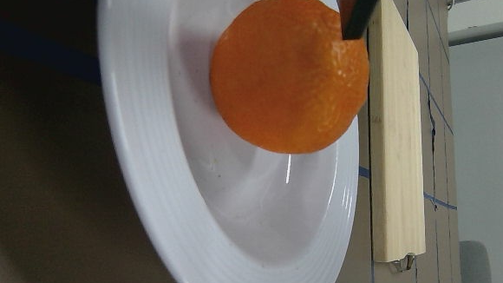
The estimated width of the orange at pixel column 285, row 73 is 2.6 inches.
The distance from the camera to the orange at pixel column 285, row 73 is 6.2 inches.
